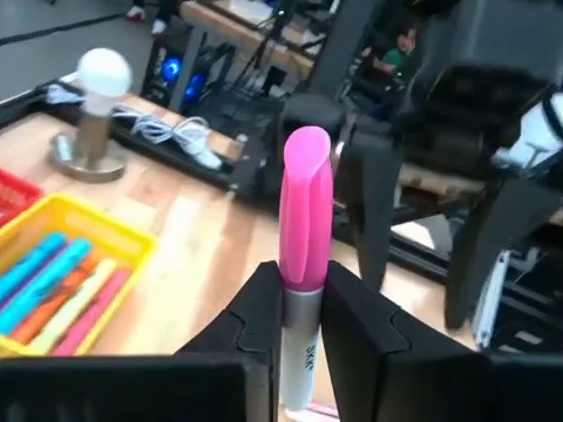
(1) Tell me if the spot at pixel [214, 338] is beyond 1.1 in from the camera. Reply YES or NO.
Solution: YES
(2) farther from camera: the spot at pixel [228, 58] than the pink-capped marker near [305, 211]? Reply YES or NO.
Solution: YES
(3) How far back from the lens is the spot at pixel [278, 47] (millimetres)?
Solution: 1691 mm
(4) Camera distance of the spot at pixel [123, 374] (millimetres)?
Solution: 35 mm
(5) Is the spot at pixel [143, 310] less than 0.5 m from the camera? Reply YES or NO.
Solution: YES
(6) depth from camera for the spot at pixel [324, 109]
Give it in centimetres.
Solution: 20.5 cm
